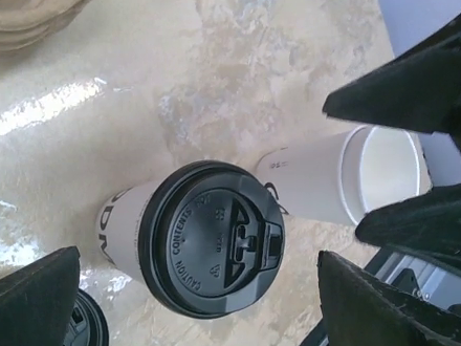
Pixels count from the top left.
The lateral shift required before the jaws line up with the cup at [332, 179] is 3.9 inches to the right.
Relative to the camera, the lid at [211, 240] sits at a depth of 8.7 inches.
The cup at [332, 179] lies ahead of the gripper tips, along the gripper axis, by 5.5 inches.
